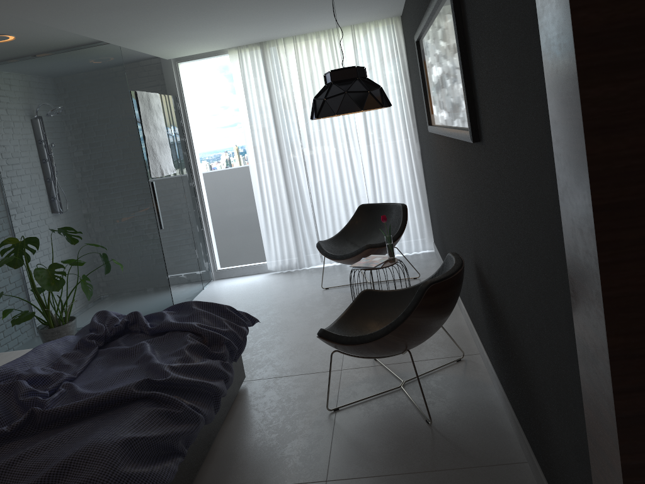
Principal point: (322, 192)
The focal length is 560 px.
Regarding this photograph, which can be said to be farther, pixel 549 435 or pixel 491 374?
pixel 491 374

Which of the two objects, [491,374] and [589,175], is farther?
[491,374]

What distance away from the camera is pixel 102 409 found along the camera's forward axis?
2.28 metres

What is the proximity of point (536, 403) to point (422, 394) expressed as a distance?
803 millimetres

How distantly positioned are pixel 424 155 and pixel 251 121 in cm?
188

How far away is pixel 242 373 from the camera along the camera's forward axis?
3.48m

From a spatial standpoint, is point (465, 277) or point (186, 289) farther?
point (186, 289)

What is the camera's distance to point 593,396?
66 cm

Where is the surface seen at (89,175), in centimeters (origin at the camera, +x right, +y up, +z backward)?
(-212, 15, -506)

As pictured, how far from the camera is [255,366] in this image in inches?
147

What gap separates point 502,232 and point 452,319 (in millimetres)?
2015

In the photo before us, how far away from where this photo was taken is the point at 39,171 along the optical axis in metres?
5.10

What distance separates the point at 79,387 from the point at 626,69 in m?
2.58

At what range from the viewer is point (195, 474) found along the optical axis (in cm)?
254

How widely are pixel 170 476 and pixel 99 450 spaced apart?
27 cm

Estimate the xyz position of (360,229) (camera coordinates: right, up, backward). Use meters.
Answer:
(0.37, -0.37, -5.46)

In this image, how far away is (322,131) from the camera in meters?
5.93

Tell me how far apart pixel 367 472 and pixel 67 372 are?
1.55 m

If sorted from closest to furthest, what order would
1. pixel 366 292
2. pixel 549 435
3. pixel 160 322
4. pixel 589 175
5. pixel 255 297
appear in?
1. pixel 589 175
2. pixel 549 435
3. pixel 160 322
4. pixel 366 292
5. pixel 255 297

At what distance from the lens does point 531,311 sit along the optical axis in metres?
1.87

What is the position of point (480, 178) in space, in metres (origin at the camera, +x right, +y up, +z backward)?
(0.70, 0.06, -2.45)

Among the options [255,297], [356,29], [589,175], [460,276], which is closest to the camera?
[589,175]

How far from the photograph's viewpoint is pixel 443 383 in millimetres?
3088
